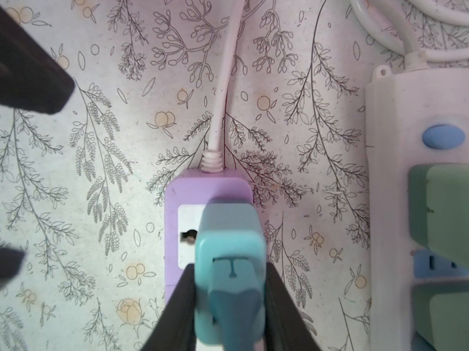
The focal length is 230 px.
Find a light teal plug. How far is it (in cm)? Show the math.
Pixel: (230, 241)
Opposite edges: (194, 279), (265, 279)
Span in pixels = 265 - 194 = 71 px
Actual span ~ 2.5 cm
Depth = focal length * actual span / span in pixels = 230 * 2.5 / 71 = 8.1 cm
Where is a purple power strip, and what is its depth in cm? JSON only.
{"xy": [197, 187], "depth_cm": 12.3}
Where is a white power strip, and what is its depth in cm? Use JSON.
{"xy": [414, 100], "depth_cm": 12.5}
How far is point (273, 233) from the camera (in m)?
0.157
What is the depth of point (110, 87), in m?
0.151
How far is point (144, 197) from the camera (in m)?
0.154
